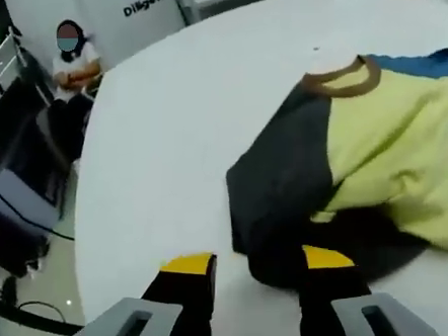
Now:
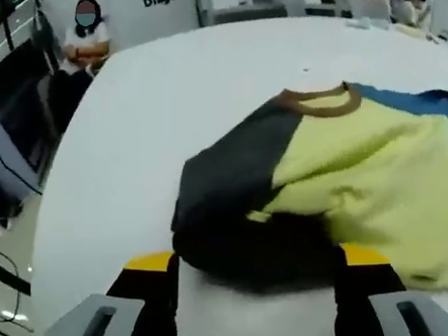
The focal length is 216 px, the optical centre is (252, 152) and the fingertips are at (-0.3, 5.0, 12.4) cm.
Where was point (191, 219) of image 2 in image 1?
[258, 235]
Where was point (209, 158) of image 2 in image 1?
[253, 163]
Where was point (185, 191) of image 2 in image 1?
[240, 207]
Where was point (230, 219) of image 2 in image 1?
[296, 225]
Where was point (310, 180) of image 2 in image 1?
[364, 168]
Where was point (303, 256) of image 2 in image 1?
[372, 247]
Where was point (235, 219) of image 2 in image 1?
[301, 224]
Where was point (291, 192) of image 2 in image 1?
[350, 185]
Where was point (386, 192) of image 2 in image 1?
[437, 166]
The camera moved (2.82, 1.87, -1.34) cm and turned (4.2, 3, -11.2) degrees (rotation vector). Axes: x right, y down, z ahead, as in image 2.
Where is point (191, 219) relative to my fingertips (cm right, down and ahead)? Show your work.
In image 1: (258, 235)
Lens distortion: small
Corrected for the turn = (258, 235) rotated by (-4.2, -3, 11.2) degrees = (228, 252)
Disparity in x = 228 - 191 = 37 px
Pixels from centre = 228 - 252 = -24 px
Depth = (focal length * move right - pixels from centre * move ahead) / disparity = (216 * 2.82 - (-24) * (-1.34)) / 37 = (609.12 - 32.16) / 37 = 576.96 / 37 = 15.6 cm
Right of the camera ~ -4.7 cm
Down from the camera ~ 5.1 cm
Offset = (right, down, depth) - fingertips = (-4.7, 5.1, 15.6) - (-0.3, 5.0, 12.4) = (-4.4, 0.1, 3.2) cm
If I closed now, would that point be between the fingertips? no
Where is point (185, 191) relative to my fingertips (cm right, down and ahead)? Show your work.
In image 1: (240, 207)
Lens distortion: small
Corrected for the turn = (240, 207) rotated by (-4.2, -3, 11.2) degrees = (216, 220)
Disparity in x = 216 - 185 = 31 px
Pixels from centre = 216 - 252 = -36 px
Depth = (focal length * move right - pixels from centre * move ahead) / disparity = (216 * 2.82 - (-36) * (-1.34)) / 31 = (609.12 - 48.24) / 31 = 560.88 / 31 = 18.1 cm
Right of the camera ~ -5.8 cm
Down from the camera ~ 3.4 cm
Offset = (right, down, depth) - fingertips = (-5.8, 3.4, 18.1) - (-0.3, 5.0, 12.4) = (-5.5, -1.6, 5.7) cm
If I closed now, would that point be between the fingertips? no
